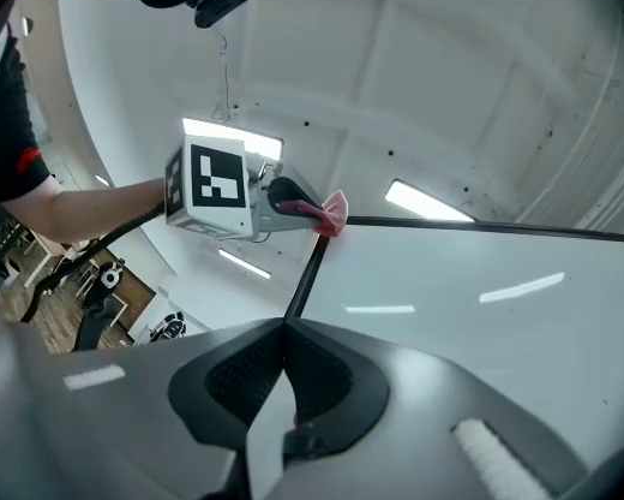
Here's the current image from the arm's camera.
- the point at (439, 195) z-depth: 207.4 centimetres
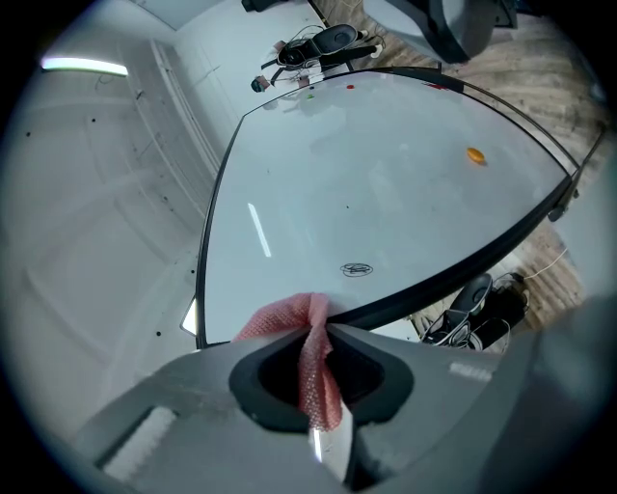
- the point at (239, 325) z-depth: 13.7 centimetres
